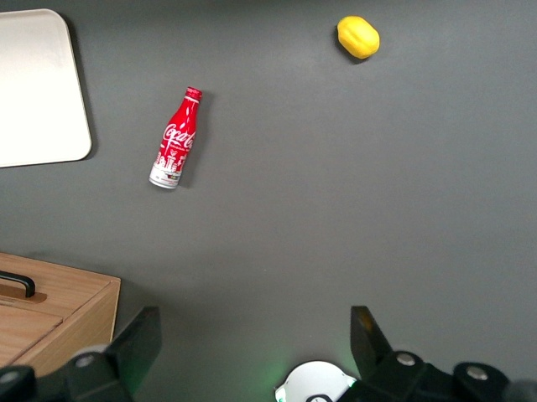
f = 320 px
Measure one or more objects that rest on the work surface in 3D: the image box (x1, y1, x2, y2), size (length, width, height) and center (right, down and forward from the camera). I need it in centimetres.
- red coca-cola bottle: [149, 87, 202, 188]; [18.7, 5.1, 5.3]; [-16.2, -11.4, 60.1] cm

